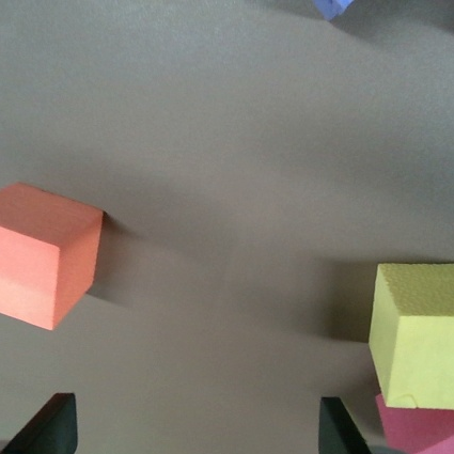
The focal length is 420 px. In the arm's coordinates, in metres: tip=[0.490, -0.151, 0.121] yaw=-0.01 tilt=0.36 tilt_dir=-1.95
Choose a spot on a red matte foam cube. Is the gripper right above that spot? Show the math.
Red matte foam cube: pixel (450, 442)
Going straight down, the gripper lands at: (234, 273)
Gap right in the picture ≈ 0.135 m
Gap up in the picture ≈ -0.078 m
Picture right, in the arm's axes = (cos(yaw), sin(yaw)) = (cos(-0.01), sin(-0.01)) = (1.000, -0.010)
Picture up, in the arm's axes = (-sin(yaw), cos(yaw)) = (0.010, 1.000)
Move = gap right × picture right + gap up × picture up = 0.135 × (1.000, -0.010) + (-0.078) × (0.010, 1.000) = (0.134, -0.079) m
Target = tip + move = (0.490, -0.151) + (0.134, -0.079) = (0.624, -0.230) m
Distance to move = √(0.134² + (-0.079)²) = 0.156 m
Lined up (within 0.02 m)? 0.156 ≥ 0.02, so no
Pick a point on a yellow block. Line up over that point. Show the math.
Yellow block: pixel (445, 326)
Going straight down, the gripper lands at: (234, 273)
Gap right in the picture ≈ 0.116 m
Gap up in the picture ≈ 0.005 m, ignoring height (the point only appears below the landing spot because of the viewpoint)
Picture right, in the arm's axes = (cos(yaw), sin(yaw)) = (cos(-0.01), sin(-0.01)) = (1.000, -0.010)
Picture up, in the arm's axes = (-sin(yaw), cos(yaw)) = (0.010, 1.000)
Move = gap right × picture right + gap up × picture up = 0.116 × (1.000, -0.010) + 0.005 × (0.010, 1.000) = (0.116, 0.004) m
Target = tip + move = (0.490, -0.151) + (0.116, 0.004) = (0.606, -0.147) m
Distance to move = √(0.116² + 0.004²) = 0.116 m
Lined up to begin with (within 0.02 m)? 0.116 ≥ 0.02, so no
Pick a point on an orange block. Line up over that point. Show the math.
Orange block: pixel (27, 240)
Going straight down, the gripper lands at: (234, 273)
Gap right in the picture ≈ -0.106 m
Gap up in the picture ≈ 0.044 m
Picture right, in the arm's axes = (cos(yaw), sin(yaw)) = (cos(-0.01), sin(-0.01)) = (1.000, -0.010)
Picture up, in the arm's axes = (-sin(yaw), cos(yaw)) = (0.010, 1.000)
Move = gap right × picture right + gap up × picture up = -0.106 × (1.000, -0.010) + 0.044 × (0.010, 1.000) = (-0.106, 0.045) m
Target = tip + move = (0.490, -0.151) + (-0.106, 0.045) = (0.384, -0.106) m
Distance to move = √((-0.106)² + 0.045²) = 0.115 m
Lined up to begin with (within 0.02 m)? 0.115 ≥ 0.02, so no
